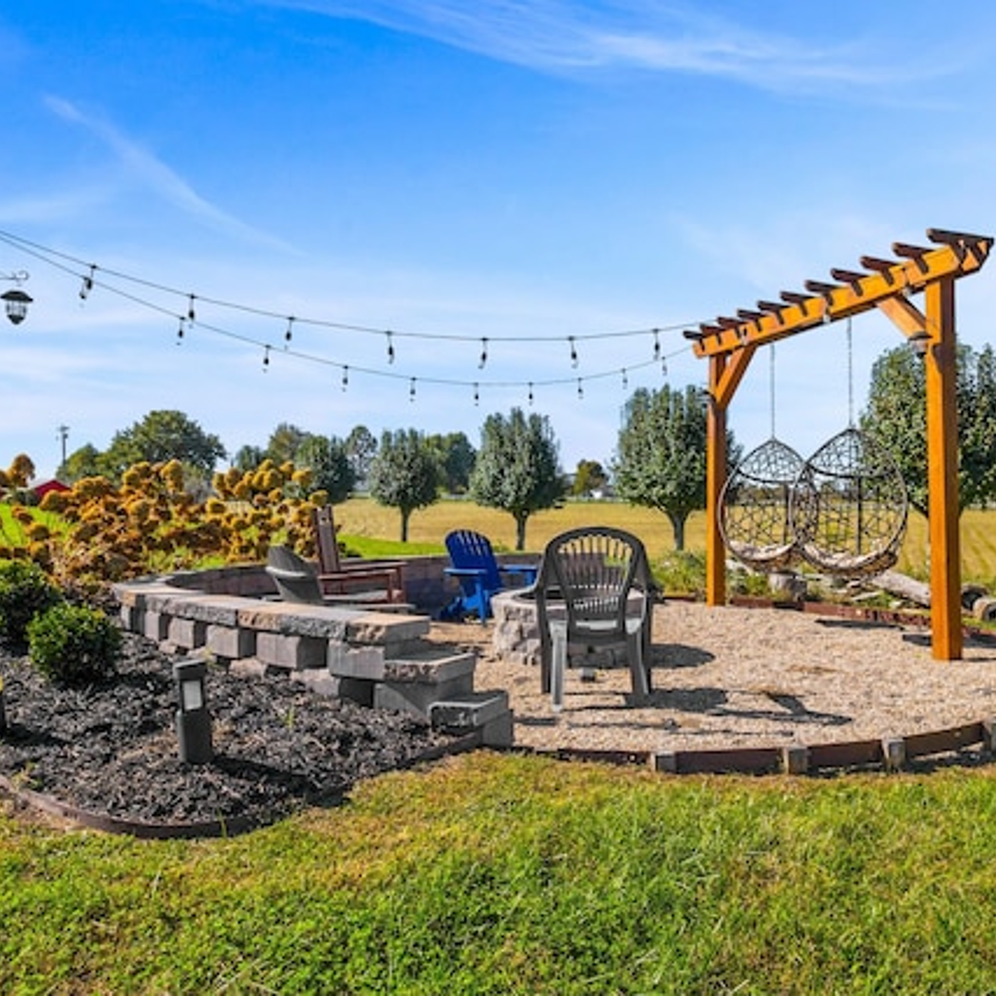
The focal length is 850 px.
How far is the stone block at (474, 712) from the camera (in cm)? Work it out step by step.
Opposite edges: (430, 722), (509, 702)
Physical size ≈ 40.1 cm
Apparent size = √((509 - 430)² + (722 - 702)²) = 81 px
Depth = focal length · physical size / apparent size = 850 · 40.1 / 81 = 420.8 cm
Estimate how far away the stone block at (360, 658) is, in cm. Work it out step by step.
Opposite edges: (327, 656), (385, 663)
Physical size ≈ 30.4 cm
Apparent size = √((385 - 327)² + (663 - 656)²) = 58 px
Depth = focal length · physical size / apparent size = 850 · 30.4 / 58 = 445.5 cm
